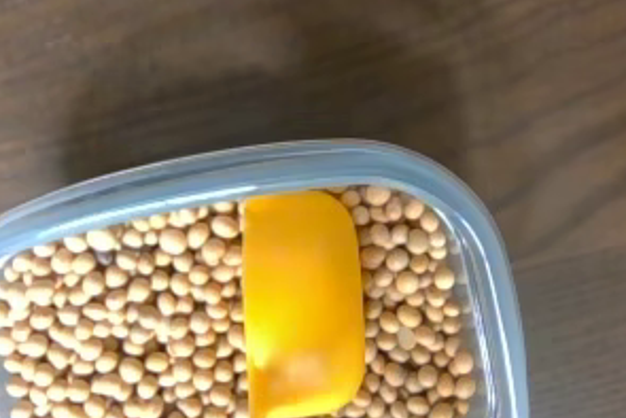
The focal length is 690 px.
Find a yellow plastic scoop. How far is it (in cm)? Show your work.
Location: (300, 259)
Edges: (250, 364), (364, 359)
Size in the image = √((364 − 250)² + (364 − 359)²) = 114 px
True size ≈ 3.1 cm
Depth = focal length × true size / size in the image = 690 × 3.1 / 114 = 18.8 cm
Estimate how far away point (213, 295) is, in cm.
20.3
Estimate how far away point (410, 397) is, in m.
0.21
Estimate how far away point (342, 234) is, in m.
0.19
